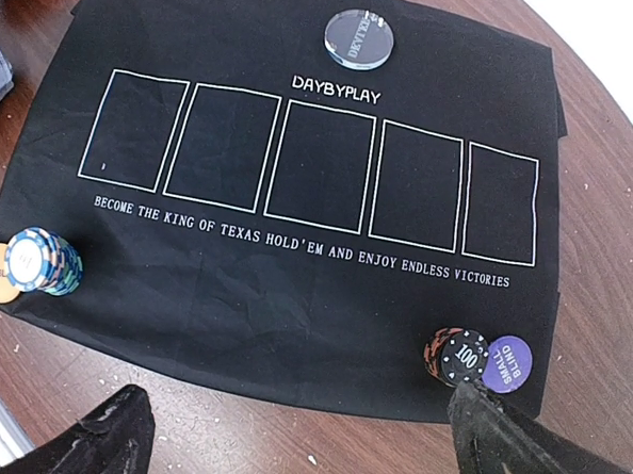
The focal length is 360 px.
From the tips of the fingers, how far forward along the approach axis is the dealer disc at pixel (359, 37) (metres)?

~0.257 m

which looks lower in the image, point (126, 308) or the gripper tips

the gripper tips

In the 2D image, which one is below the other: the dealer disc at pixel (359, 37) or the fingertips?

the fingertips

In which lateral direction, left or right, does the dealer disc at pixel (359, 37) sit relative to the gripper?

right

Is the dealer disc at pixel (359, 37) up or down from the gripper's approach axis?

up

